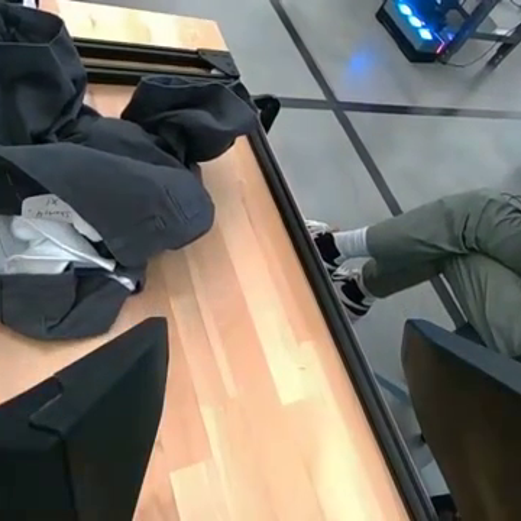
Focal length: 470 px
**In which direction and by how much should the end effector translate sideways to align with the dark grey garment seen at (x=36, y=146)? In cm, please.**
19.5cm to the left

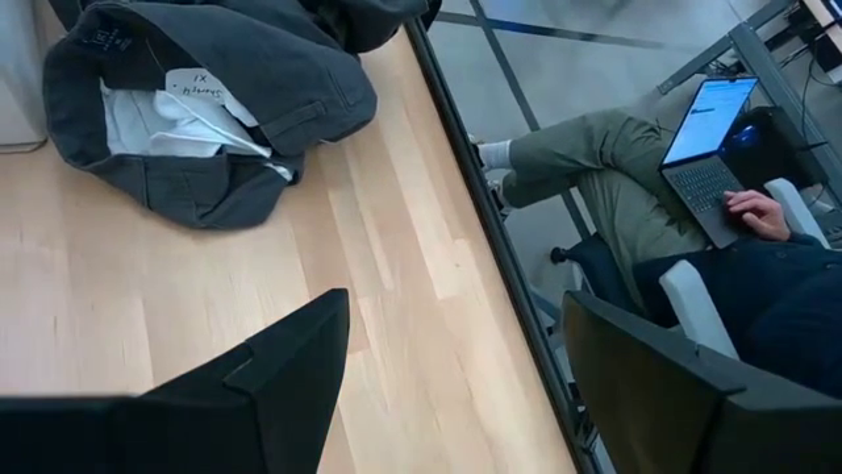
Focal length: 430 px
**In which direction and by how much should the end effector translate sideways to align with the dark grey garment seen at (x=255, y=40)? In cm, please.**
14.6cm to the left

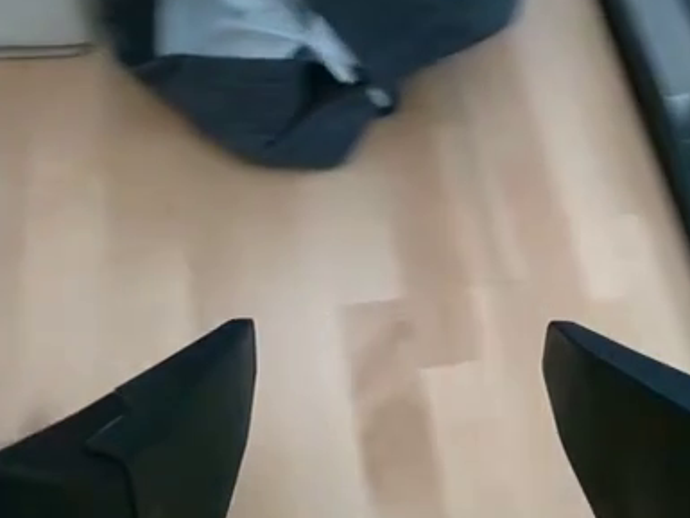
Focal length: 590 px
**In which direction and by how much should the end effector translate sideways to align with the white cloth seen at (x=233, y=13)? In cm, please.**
8.4cm to the left

